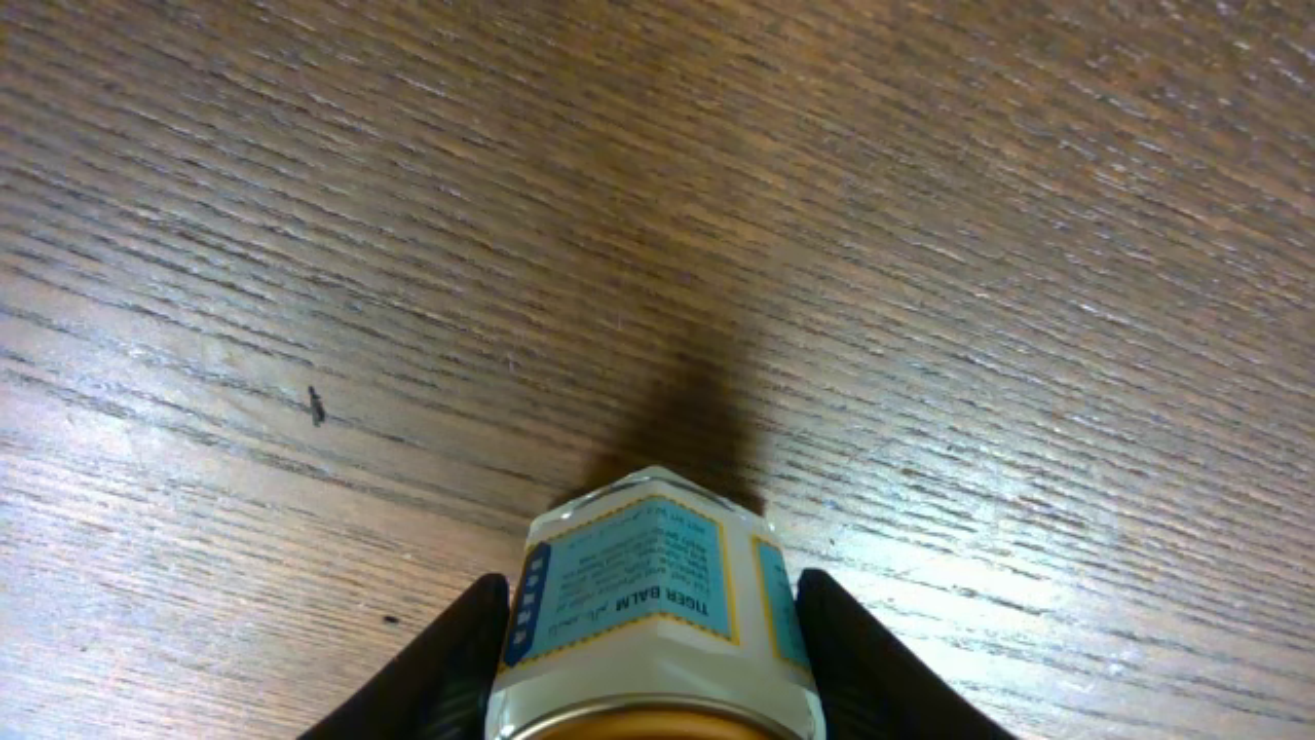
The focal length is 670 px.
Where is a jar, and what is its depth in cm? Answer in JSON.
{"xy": [656, 597], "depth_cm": 7.8}
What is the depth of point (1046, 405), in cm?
10.0
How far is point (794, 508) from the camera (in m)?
0.108
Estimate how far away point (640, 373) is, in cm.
9.7
